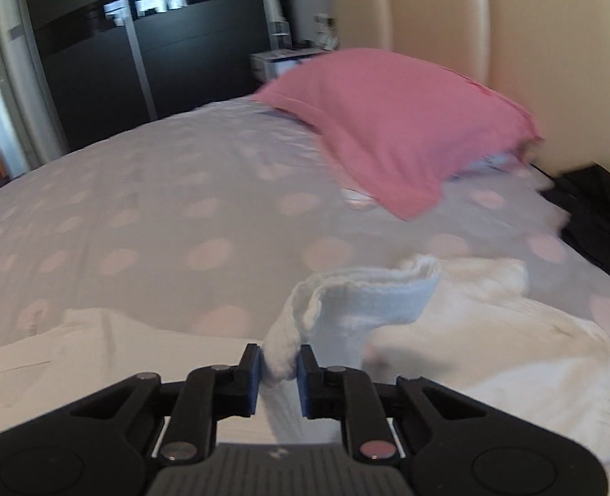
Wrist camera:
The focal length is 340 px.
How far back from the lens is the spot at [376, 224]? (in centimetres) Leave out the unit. 52.4
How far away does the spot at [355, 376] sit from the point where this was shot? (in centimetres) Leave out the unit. 9.3
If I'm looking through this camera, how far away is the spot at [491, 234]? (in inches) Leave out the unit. 18.9
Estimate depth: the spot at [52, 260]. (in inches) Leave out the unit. 21.1
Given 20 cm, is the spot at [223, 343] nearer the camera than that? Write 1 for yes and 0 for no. 0
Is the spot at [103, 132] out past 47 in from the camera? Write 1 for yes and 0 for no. 1
